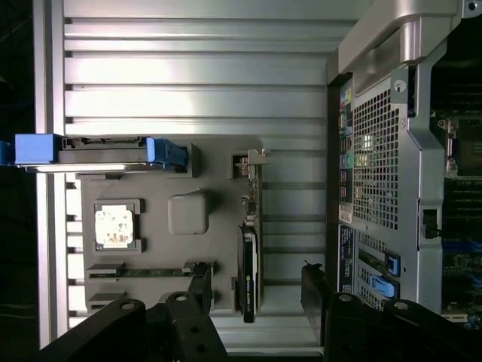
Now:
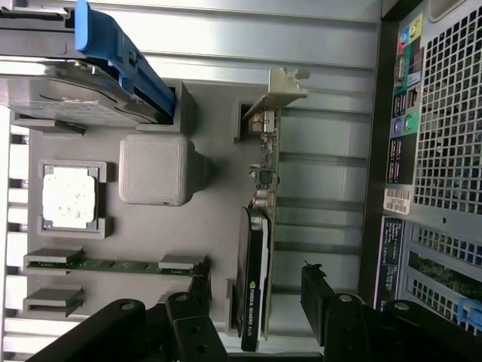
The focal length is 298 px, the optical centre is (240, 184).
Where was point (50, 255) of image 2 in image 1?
[104, 268]
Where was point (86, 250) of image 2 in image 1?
[128, 263]
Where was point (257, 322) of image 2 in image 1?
[253, 302]
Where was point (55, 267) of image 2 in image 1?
[108, 276]
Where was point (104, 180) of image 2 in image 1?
[138, 212]
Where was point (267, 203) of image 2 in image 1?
[254, 224]
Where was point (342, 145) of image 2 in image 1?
[307, 174]
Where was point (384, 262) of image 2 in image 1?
[342, 257]
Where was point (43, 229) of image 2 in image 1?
[96, 250]
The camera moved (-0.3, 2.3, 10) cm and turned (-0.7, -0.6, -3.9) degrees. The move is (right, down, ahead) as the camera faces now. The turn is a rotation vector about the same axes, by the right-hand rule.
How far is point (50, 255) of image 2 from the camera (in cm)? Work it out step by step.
Match in image 1: (104, 268)
Lens distortion: small
Without the rotation = (104, 268) rotated by (0.7, 0.6, 3.9) degrees = (103, 254)
Parallax in x = 103 − 50 = 53 px
Pixels from centre = 103 − 240 = -137 px
Depth = (focal length × move right − pixels from centre × move ahead) ÷ parallax = (298 × (-0.3) − (-137) × 10) ÷ 53 = (-89.4 − (-1370)) ÷ 53 = 1280.6 ÷ 53 = 24.2 cm
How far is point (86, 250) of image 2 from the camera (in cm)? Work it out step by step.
Match in image 1: (128, 263)
Lens distortion: small
Without the rotation = (128, 263) rotated by (0.7, 0.6, 3.9) degrees = (127, 251)
Parallax in x = 127 − 86 = 41 px
Pixels from centre = 127 − 240 = -113 px
Depth = (focal length × move right − pixels from centre × move ahead) ÷ parallax = (298 × (-0.3) − (-113) × 10) ÷ 41 = (-89.4 − (-1130)) ÷ 41 = 1040.6 ÷ 41 = 25.4 cm
